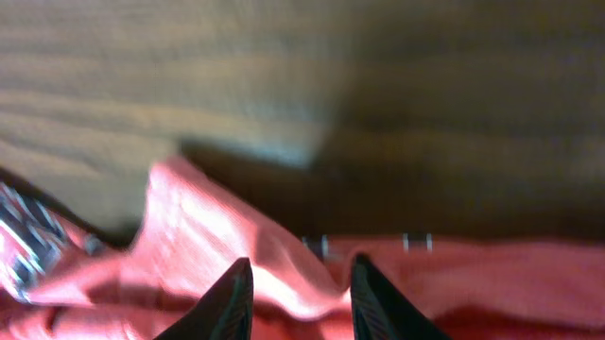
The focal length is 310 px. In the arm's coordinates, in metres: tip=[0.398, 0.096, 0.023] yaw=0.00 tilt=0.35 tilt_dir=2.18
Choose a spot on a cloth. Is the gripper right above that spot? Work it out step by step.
Cloth: at (505, 289)
Going straight down, the gripper lands at: (310, 253)
Offset right in the image ≈ 0.069 m
Offset up in the image ≈ -0.009 m
Image right, in the arm's axes = (cos(yaw), sin(yaw)) = (cos(0.00), sin(0.00)) = (1.000, 0.000)
Image up, in the arm's axes = (-sin(yaw), cos(yaw)) = (0.000, 1.000)
Move = offset right × image right + offset up × image up = 0.069 × (1.000, 0.000) + (-0.009) × (0.000, 1.000) = (0.069, -0.009) m
Goal = tip + move = (0.398, 0.096) + (0.069, -0.009) = (0.467, 0.087) m
Length of the move = √(0.069² + (-0.009)²) = 0.070 m
Lined up (within 0.02 m)? 0.070 ≥ 0.02, so no
